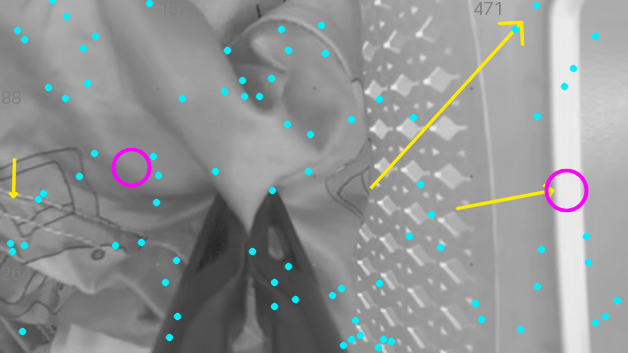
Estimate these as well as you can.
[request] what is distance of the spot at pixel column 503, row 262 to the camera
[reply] It's about 11.8 centimeters away.
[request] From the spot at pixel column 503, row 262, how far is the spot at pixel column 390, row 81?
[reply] Best guess: 5.1 centimeters.
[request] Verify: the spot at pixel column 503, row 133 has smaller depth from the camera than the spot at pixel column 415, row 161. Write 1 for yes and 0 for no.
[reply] 1
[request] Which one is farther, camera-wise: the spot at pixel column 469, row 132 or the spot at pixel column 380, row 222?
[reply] Looks like the spot at pixel column 380, row 222.
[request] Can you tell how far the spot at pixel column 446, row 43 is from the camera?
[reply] It's roughly 11.1 centimeters from the lens.
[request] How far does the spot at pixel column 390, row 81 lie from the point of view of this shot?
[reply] 13.1 centimeters or so.
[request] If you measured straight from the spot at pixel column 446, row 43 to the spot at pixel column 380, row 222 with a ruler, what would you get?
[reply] Best guess: 6.0 centimeters.
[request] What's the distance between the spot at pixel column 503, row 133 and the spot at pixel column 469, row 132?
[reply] Straight line: 0.9 centimeters.
